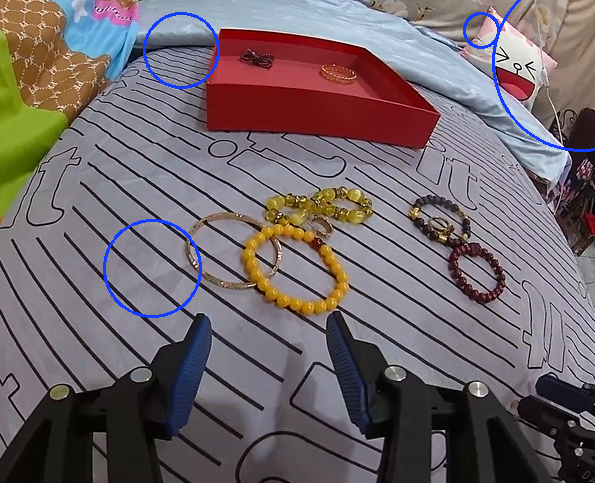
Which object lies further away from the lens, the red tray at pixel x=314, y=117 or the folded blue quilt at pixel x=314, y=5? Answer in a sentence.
As for the red tray at pixel x=314, y=117 and the folded blue quilt at pixel x=314, y=5, the farther away is the folded blue quilt.
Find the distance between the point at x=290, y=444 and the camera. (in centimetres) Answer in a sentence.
Along the camera's viewing axis, the point at x=290, y=444 is 12.0 centimeters out.
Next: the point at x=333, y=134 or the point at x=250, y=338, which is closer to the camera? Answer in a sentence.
Comparing the point at x=333, y=134 and the point at x=250, y=338, the smaller distance from the camera belongs to the point at x=250, y=338.
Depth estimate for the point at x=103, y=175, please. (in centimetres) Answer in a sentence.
Relative to the camera, the point at x=103, y=175 sits at a depth of 19.3 centimeters.
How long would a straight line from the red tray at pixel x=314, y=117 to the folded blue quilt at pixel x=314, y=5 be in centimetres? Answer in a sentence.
From the red tray at pixel x=314, y=117 to the folded blue quilt at pixel x=314, y=5 it is 82.7 centimeters.
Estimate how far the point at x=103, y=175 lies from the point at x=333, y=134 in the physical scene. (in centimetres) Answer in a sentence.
From the point at x=333, y=134 to the point at x=103, y=175 it is 21.6 centimeters.
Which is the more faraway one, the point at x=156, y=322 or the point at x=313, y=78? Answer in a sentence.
From the camera's viewpoint, the farther of the point at x=156, y=322 and the point at x=313, y=78 is the point at x=313, y=78.
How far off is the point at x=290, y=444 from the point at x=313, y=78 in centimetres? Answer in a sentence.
Measured point to point, the point at x=313, y=78 and the point at x=290, y=444 are 42.5 centimeters apart.
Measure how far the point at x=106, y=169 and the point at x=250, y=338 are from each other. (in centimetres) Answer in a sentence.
Going straight from the point at x=106, y=169 to the point at x=250, y=338 covers 17.9 centimeters.
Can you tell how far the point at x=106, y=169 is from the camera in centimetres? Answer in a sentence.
The distance between the camera and the point at x=106, y=169 comes out to 19.8 centimeters.
